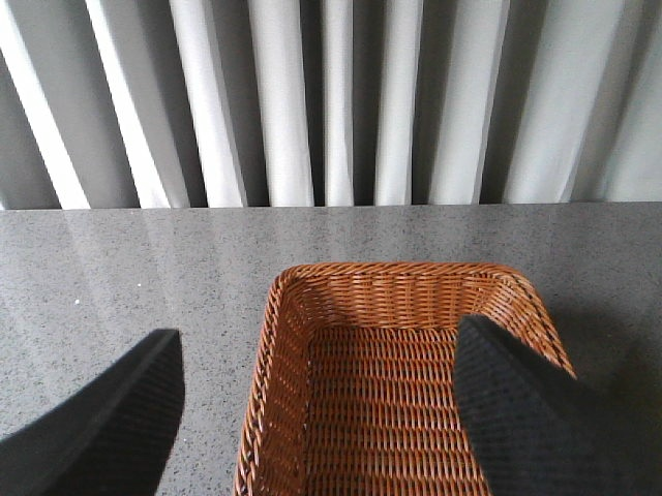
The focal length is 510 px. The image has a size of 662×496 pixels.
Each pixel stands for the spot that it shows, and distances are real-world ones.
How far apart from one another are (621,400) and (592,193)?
0.37 meters

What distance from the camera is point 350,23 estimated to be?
1.887ft

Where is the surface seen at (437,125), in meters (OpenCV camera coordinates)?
(0.137, -0.129, 0.658)

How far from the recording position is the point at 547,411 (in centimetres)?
7.6

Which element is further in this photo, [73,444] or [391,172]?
[391,172]

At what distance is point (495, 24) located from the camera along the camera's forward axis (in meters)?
0.56

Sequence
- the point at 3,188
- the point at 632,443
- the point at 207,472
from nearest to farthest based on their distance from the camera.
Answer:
the point at 632,443 → the point at 207,472 → the point at 3,188

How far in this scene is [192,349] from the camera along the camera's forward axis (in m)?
0.51

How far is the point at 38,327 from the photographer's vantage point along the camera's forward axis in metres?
0.54

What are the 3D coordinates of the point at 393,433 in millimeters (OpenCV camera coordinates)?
(50, 167, 409)

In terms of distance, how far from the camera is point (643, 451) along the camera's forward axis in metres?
0.07

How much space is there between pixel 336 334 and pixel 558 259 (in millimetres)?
291

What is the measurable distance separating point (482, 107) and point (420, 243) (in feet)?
0.60

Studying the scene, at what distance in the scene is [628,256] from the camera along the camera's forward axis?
1.988 feet

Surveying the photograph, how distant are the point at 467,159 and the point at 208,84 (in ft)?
1.12

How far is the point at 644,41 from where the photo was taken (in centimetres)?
60.2

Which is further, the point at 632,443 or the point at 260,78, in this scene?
the point at 260,78

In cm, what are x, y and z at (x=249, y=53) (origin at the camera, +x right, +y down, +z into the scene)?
(-10.3, -21.7, 64.2)

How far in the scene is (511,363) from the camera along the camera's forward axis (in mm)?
89

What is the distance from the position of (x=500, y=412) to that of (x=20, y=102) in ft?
2.48

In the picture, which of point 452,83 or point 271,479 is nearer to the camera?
point 271,479

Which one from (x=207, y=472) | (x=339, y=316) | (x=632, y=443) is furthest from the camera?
(x=339, y=316)

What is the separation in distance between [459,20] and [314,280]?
33.2cm
